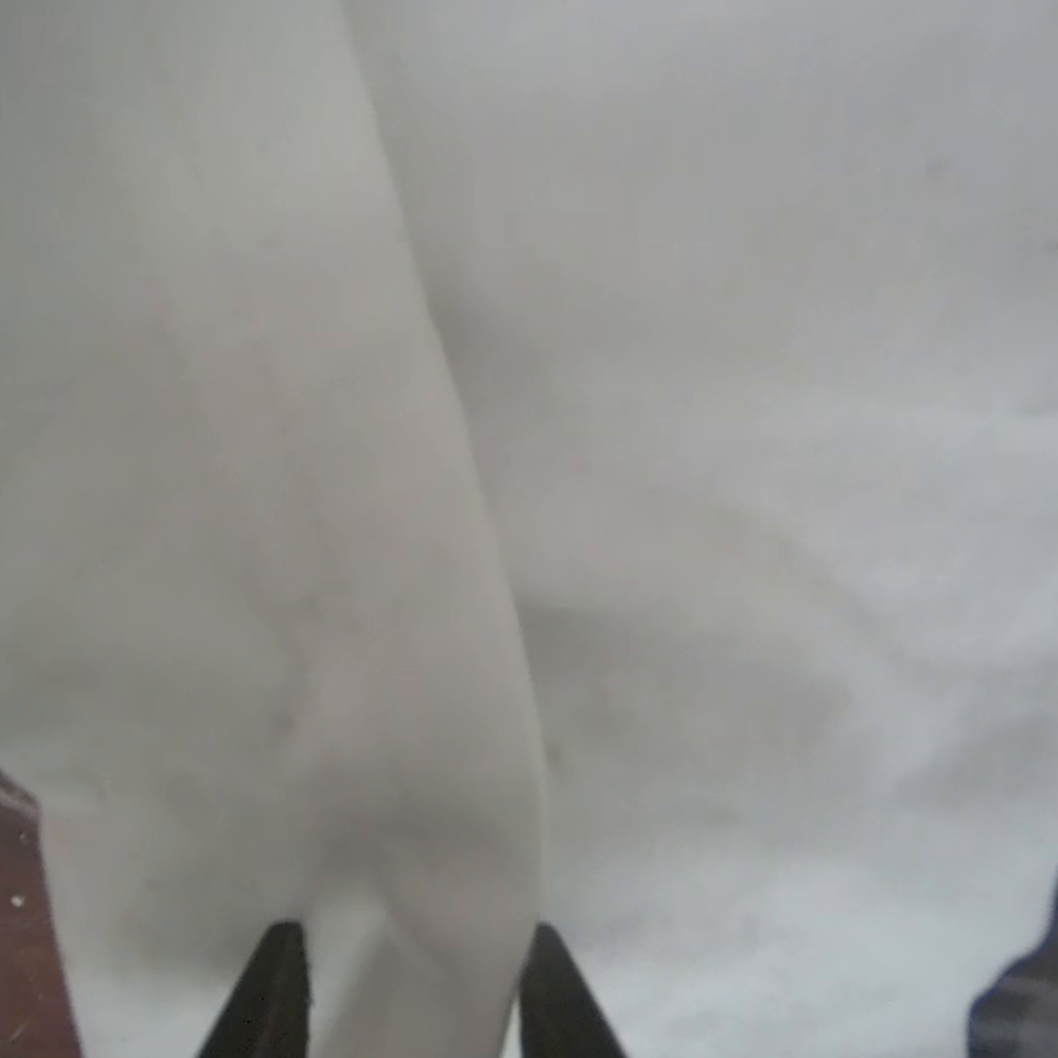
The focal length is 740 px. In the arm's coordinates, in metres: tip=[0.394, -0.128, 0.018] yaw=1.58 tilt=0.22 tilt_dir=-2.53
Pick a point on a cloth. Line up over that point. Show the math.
Cloth: at (936, 237)
Spot straight below the gripper: (422, 936)
Error right in the image ≈ 0.049 m
Error up in the image ≈ 0.083 m
Image right, in the arm's axes = (cos(yaw), sin(yaw)) = (cos(1.58), sin(1.58)) = (-0.009, 1.000)
Image up, in the arm's axes = (-sin(yaw), cos(yaw)) = (-1.000, -0.009)
Move = error right * image right + error up * image up = 0.049 * (-0.009, 1.000) + 0.083 * (-1.000, -0.009) = (-0.083, 0.048) m
Goal = tip + move = (0.394, -0.128) + (-0.083, 0.048) = (0.311, -0.080) m
Distance to move = sqrt((-0.083)^2 + 0.048^2) = 0.096 m
Lined up before moving (within 0.02 m)? 0.096 >= 0.02, so no
